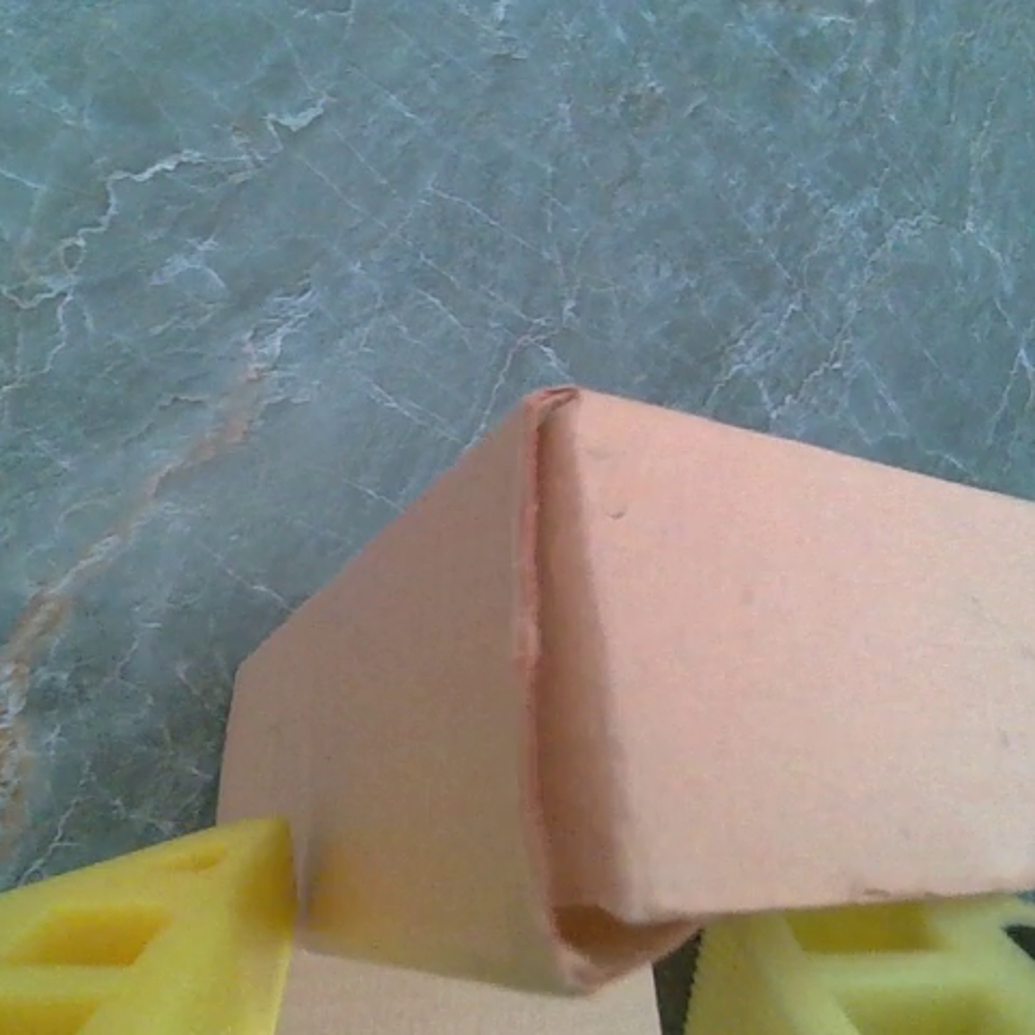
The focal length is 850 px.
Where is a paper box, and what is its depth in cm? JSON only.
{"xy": [669, 669], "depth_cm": 5.6}
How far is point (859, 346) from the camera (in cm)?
23.2
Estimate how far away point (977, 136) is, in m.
0.274
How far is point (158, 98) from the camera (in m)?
0.157
